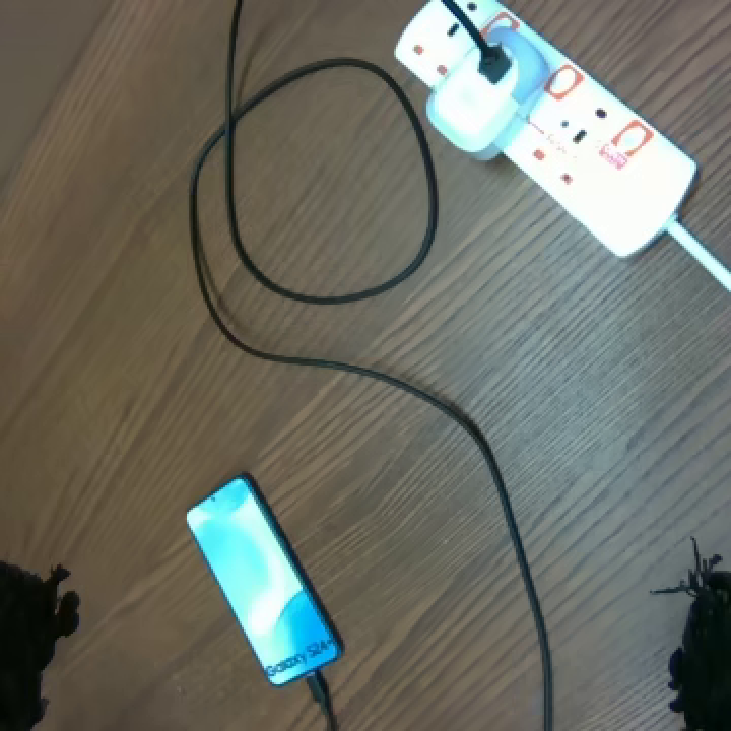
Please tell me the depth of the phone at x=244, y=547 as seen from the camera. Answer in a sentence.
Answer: In camera coordinates, the phone at x=244, y=547 has a depth of 52.4 cm.
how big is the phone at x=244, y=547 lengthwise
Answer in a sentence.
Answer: End to end, the phone at x=244, y=547 spans about 15.9 cm.
